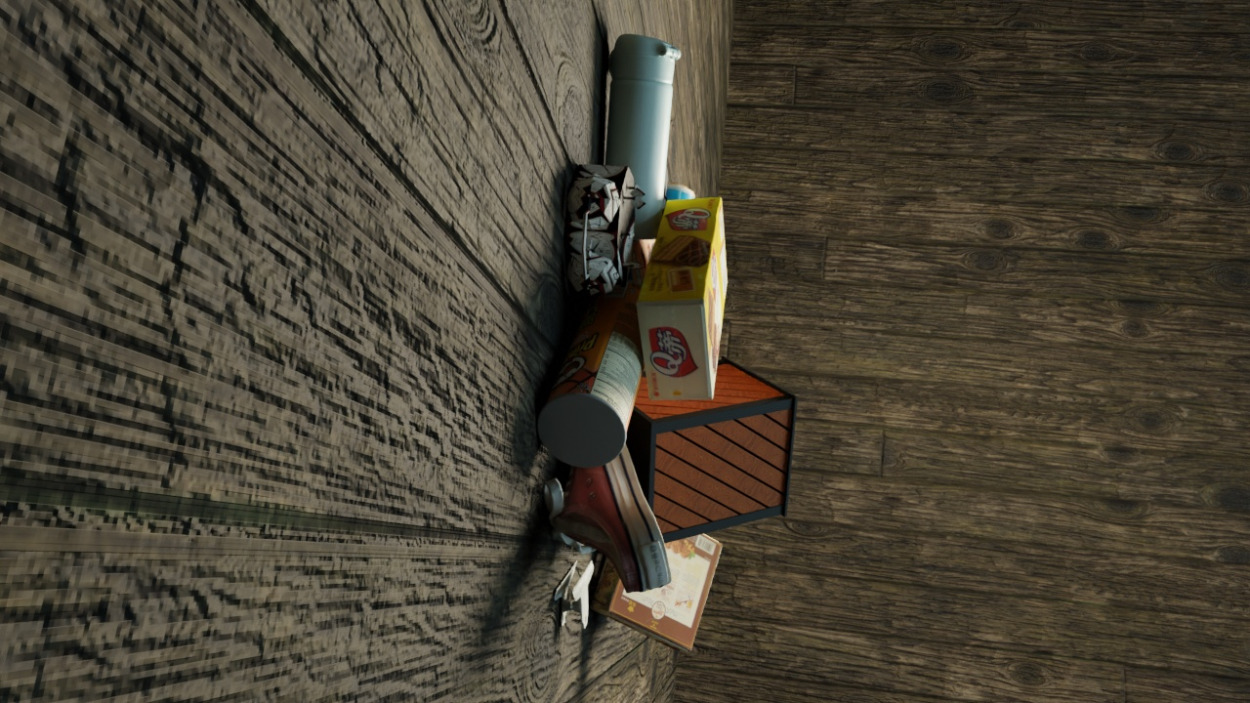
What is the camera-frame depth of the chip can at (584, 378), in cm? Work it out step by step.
Edges: (631, 283), (585, 468)
Actual size across the view: about 17.6 cm
Size in pixels = sqrt((631 - 585)^2 + (468 - 283)^2) = 191 px
Focal length: about 900 px
Distance from the camera = focal length * actual size / size in pixels = 900 * 17.6 / 191 = 82.9 cm
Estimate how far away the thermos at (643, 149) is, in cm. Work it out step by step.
Edges: (656, 38), (635, 236)
Actual size across the view: about 21.0 cm
Size in pixels = sqrt((656 - 635)^2 + (236 - 38)^2) = 199 px
Distance from the camera = focal length * actual size / size in pixels = 900 * 21.0 / 199 = 95.0 cm
